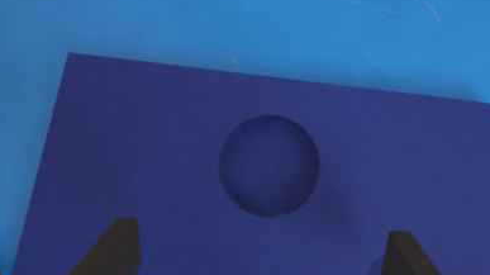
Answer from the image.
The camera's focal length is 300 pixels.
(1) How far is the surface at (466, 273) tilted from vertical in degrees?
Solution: Approximately 90 deg
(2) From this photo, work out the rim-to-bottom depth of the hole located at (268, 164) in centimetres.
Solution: Approximately 0.9 cm
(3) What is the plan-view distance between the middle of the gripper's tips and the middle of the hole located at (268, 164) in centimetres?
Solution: Approximately 2.8 cm
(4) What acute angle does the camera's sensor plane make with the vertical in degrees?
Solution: Approximately 81 deg
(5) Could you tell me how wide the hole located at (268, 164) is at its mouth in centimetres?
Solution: Approximately 4.2 cm
